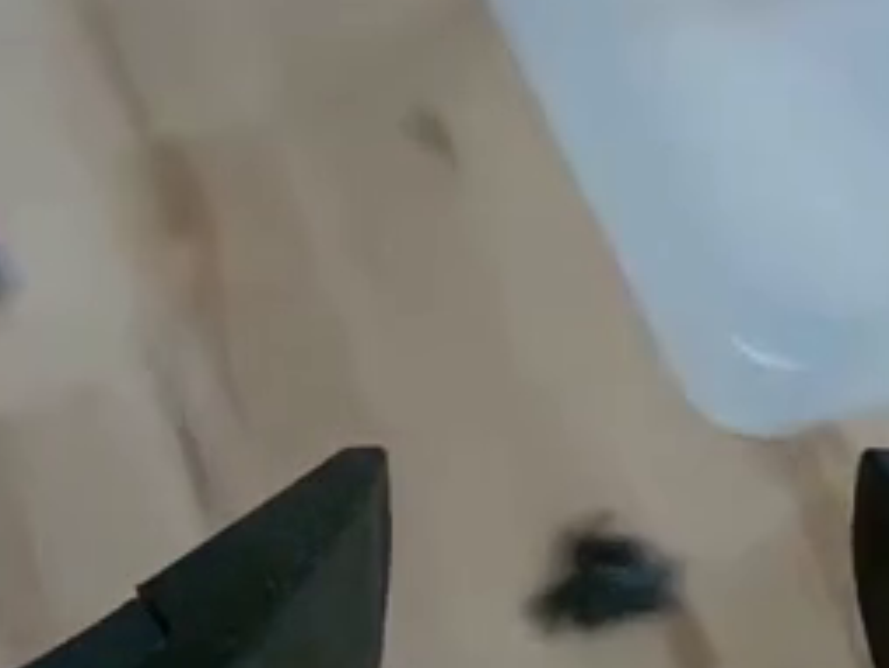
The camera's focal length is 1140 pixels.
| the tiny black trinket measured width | 28 mm |
